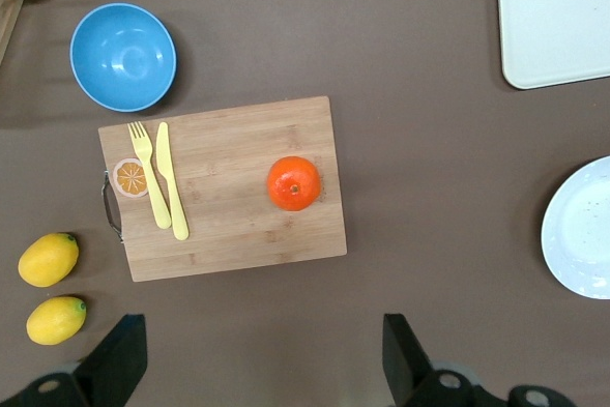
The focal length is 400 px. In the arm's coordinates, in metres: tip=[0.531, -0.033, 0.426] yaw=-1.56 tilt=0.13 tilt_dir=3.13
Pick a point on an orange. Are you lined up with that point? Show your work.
Orange: at (293, 177)
Where the gripper would land: (284, 152)
Error right in the picture: about 0.012 m
Error up in the picture: about -0.024 m
Picture right, in the arm's axes = (cos(yaw), sin(yaw)) = (cos(-1.56), sin(-1.56)) = (0.011, -1.000)
Picture up, in the arm's axes = (-sin(yaw), cos(yaw)) = (1.000, 0.011)
Move = error right * picture right + error up * picture up = 0.012 * (0.011, -1.000) + (-0.024) * (1.000, 0.011) = (-0.024, -0.012) m
Target = tip + move = (0.531, -0.033) + (-0.024, -0.012) = (0.507, -0.045) m
Distance to move = sqrt((-0.024)^2 + (-0.012)^2) = 0.027 m
Lined up (within 0.02 m)? 0.027 >= 0.02, so no
